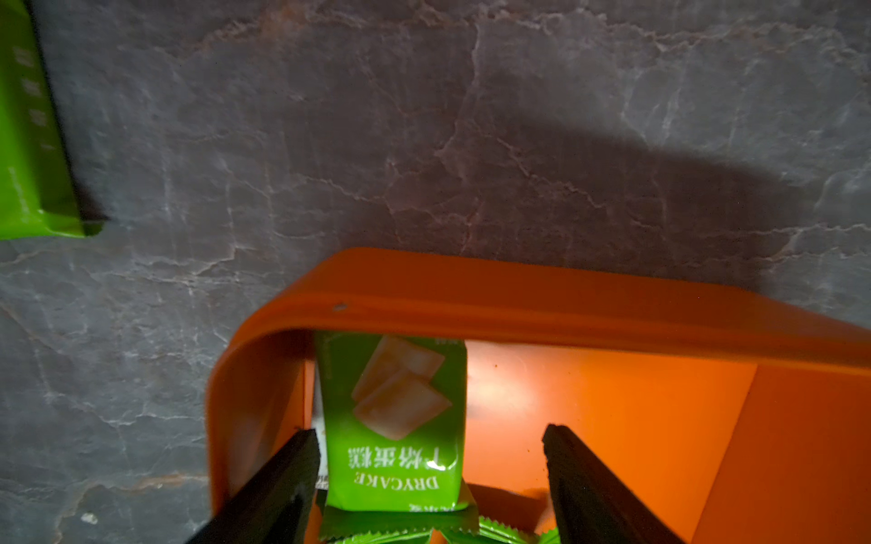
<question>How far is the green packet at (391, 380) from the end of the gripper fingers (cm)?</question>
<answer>2.4</answer>
